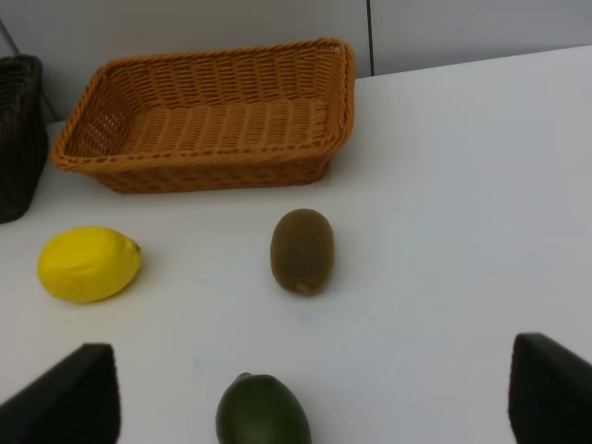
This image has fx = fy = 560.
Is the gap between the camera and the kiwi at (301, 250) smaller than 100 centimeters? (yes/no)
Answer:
yes
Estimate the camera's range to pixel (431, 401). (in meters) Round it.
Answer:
About 0.38 meters.
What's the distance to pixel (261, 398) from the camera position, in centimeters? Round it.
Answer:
I'd say 35 centimeters.
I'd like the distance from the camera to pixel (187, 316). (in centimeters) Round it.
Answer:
Close to 47 centimeters.
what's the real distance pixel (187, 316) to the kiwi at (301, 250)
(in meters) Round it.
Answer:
The distance is about 0.11 meters.
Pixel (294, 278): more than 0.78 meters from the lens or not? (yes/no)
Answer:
no
